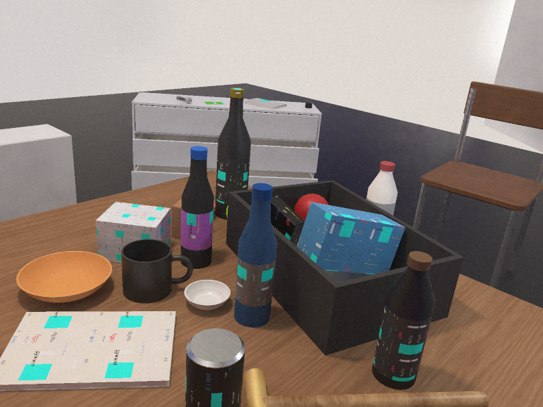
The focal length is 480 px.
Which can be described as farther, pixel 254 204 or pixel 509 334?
pixel 509 334

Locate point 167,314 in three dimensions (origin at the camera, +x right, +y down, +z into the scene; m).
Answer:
(-0.167, 0.177, 0.770)

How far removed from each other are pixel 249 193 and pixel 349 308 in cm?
37.1

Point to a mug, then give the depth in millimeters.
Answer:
(150, 274), 791 millimeters

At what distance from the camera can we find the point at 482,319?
848 mm

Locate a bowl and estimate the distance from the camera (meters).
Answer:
(64, 276), 0.858 meters

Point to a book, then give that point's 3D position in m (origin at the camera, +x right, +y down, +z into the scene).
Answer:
(89, 351), at (-0.256, 0.207, 0.677)

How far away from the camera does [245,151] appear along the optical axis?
109.0 centimetres

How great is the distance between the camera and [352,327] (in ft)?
2.40

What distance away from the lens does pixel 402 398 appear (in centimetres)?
62.4

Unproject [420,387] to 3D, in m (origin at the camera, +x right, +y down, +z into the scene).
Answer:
(0.210, 0.260, 0.681)

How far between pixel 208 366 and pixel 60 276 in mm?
460

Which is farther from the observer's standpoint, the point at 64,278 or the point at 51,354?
the point at 64,278

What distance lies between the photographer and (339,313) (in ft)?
2.31

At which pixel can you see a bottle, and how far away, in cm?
[405, 325], 63.4 cm

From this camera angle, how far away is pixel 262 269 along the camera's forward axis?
2.410 ft

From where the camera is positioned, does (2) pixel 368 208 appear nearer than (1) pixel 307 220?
No

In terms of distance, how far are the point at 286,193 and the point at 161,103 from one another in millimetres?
1297

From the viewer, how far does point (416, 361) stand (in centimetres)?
66.0

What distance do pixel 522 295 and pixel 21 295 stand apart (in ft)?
6.78

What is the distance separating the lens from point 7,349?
0.67 m
